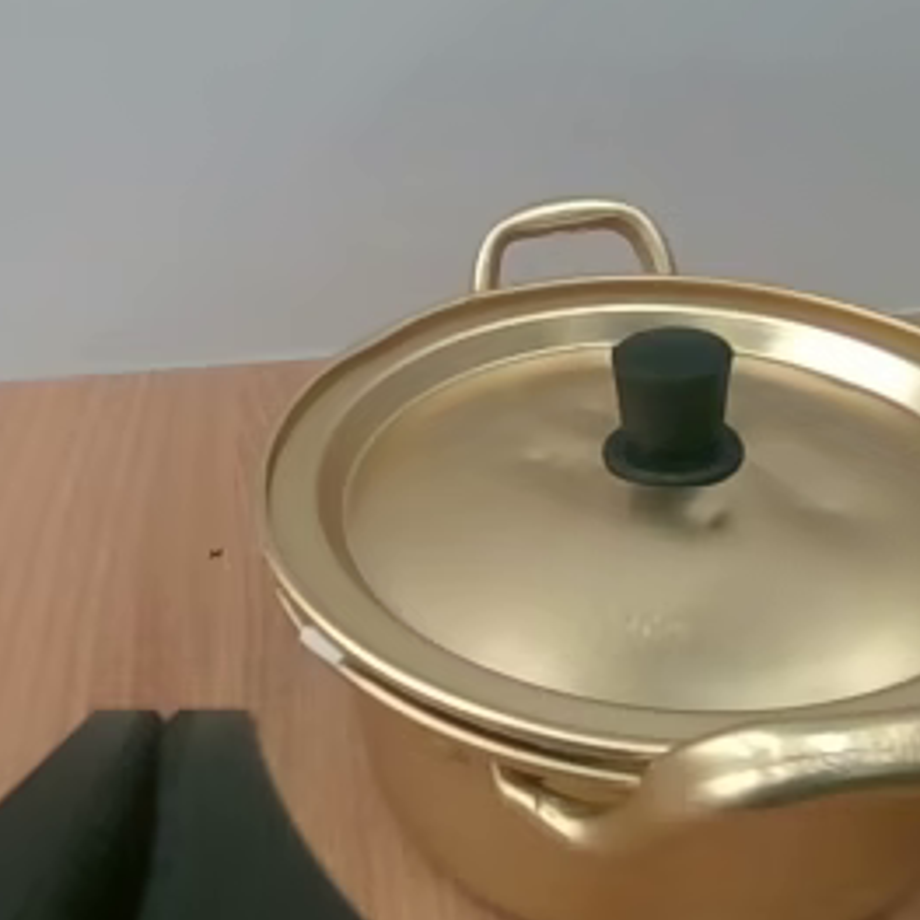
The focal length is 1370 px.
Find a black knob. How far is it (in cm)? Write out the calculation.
Pixel: (680, 404)
Edges: (673, 327), (673, 487)
Apparent size = 487 − 327 = 160 px
Physical size ≈ 3.2 cm
Distance from the camera = focal length × physical size ÷ apparent size = 1370 × 3.2 ÷ 160 = 27.4 cm
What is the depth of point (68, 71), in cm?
43.6
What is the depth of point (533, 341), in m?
0.334
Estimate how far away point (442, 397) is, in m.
0.322
